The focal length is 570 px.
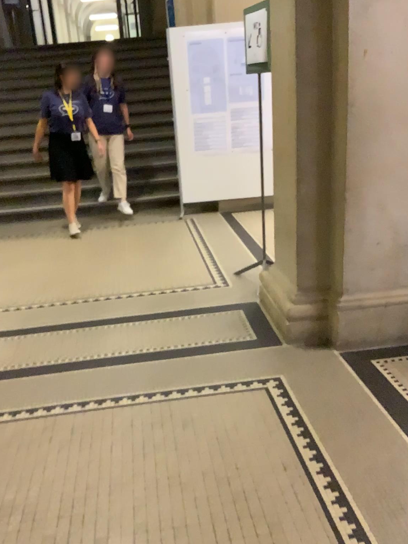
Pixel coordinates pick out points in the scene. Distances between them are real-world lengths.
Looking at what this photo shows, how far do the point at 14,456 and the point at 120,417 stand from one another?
493 millimetres

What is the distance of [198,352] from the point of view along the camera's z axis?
3202mm

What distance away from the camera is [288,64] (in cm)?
308

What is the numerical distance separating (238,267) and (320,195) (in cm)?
160

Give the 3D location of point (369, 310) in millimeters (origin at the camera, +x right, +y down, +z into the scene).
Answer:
(876, 205, 3075)

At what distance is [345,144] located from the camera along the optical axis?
2.80 m

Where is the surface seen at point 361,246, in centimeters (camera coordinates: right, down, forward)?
(80, -13, 297)

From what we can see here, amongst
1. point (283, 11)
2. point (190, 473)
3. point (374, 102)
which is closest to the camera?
point (190, 473)

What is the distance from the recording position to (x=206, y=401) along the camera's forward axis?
2683 millimetres

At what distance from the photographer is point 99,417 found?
2.59 metres

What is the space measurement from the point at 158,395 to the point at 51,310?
1471 millimetres

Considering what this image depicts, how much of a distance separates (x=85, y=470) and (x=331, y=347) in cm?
152

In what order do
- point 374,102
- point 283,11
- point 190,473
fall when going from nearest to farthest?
point 190,473, point 374,102, point 283,11

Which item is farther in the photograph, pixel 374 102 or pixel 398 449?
pixel 374 102

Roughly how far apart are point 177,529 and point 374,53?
220 centimetres

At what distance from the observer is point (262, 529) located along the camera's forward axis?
1.87m

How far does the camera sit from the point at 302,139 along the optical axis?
9.86 ft

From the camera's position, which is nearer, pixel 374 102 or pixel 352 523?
pixel 352 523

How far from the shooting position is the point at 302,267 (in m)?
3.19

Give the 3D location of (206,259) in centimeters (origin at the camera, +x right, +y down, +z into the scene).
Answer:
(2, -10, 480)

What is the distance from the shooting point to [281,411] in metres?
2.54

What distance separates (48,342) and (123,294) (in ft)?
2.76
